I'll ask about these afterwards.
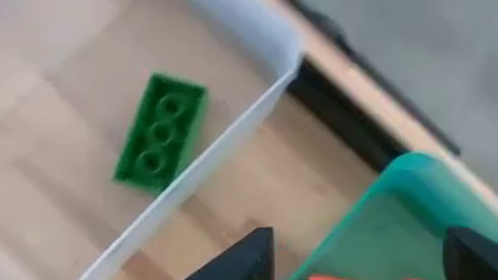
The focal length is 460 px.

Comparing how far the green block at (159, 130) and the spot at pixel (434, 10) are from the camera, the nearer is the green block at (159, 130).
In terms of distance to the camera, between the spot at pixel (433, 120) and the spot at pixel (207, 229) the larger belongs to the spot at pixel (433, 120).
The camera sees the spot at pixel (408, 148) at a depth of 26.4 centimeters.
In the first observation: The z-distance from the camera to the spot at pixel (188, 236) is 26.7 centimeters.
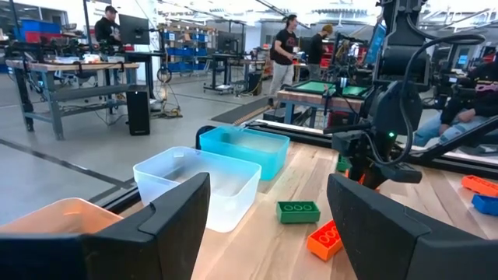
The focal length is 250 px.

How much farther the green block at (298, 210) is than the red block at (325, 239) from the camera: 5.8 centimeters.
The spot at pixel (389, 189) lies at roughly 52.0 centimeters from the camera.
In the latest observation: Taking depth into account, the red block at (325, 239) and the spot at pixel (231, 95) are 491.6 centimeters apart.
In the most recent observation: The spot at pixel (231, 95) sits 510.6 centimeters from the camera.
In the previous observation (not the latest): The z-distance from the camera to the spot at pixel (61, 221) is 27.0 centimeters.
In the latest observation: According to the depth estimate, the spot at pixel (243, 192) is 36.5 centimeters from the camera.
